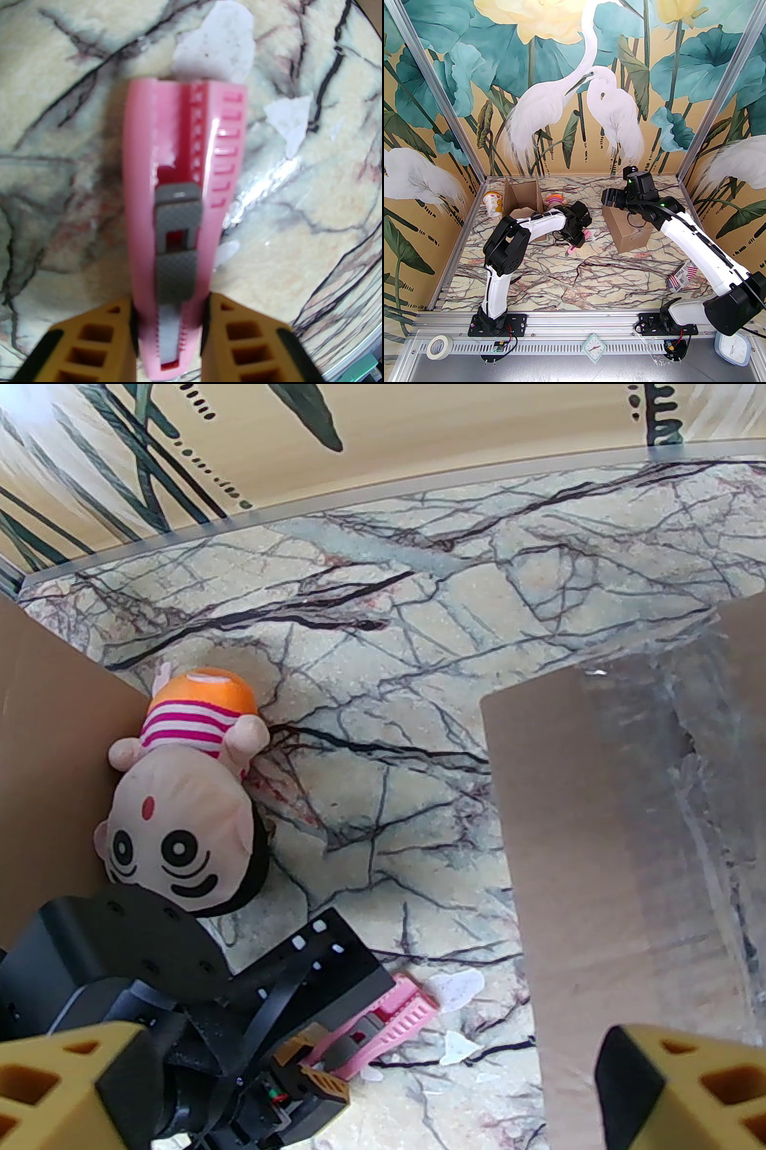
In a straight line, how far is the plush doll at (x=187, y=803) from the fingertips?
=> 29.7 centimetres
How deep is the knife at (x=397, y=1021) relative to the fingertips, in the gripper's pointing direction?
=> 15.1 centimetres
